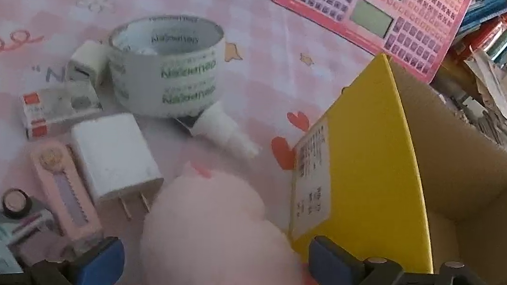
1. Is the grey tape roll too wide to fit between gripper fingers opened all the way to 5.7 inches?
[a] Yes
[b] No
b
2. the spot where the yellow box at [396, 179] is: what camera-relative move (left/right, up/down, forward/back) gets the grey tape roll at [167, 61] there?
[a] left 4.7 inches, down 2.7 inches, back 1.8 inches
[b] right 4.7 inches, down 2.7 inches, back 1.8 inches
[c] right 4.7 inches, up 2.7 inches, back 1.8 inches
[d] left 4.7 inches, up 2.7 inches, back 1.8 inches
b
